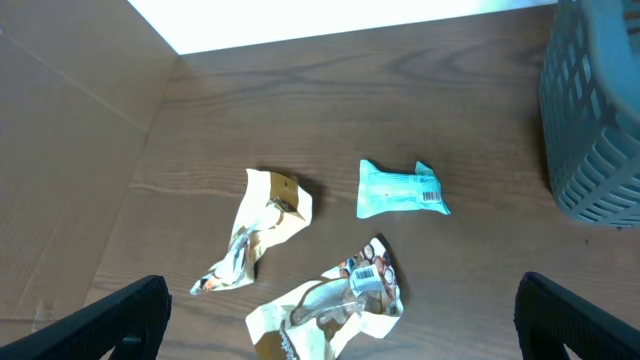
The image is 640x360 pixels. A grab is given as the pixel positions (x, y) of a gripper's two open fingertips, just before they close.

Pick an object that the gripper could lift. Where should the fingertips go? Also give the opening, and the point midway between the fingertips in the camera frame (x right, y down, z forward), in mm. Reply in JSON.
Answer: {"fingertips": [[398, 170], [406, 221]], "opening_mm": 78, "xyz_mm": [112, 21, 460]}

